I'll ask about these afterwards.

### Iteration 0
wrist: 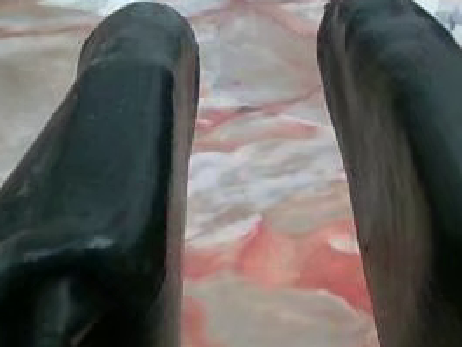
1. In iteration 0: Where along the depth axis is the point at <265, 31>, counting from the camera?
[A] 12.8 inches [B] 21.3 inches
B
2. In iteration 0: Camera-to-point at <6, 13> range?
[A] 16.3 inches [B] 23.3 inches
B

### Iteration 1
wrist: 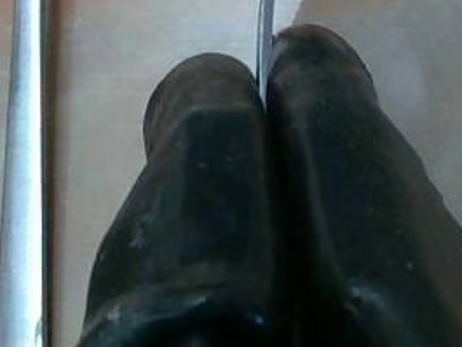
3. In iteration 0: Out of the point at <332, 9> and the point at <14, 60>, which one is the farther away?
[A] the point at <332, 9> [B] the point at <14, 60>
B
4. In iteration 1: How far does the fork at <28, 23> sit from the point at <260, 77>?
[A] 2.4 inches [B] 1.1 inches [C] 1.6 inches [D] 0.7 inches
C
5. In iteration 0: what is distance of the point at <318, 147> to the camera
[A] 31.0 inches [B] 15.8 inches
B
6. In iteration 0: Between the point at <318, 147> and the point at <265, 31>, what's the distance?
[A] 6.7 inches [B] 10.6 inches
A
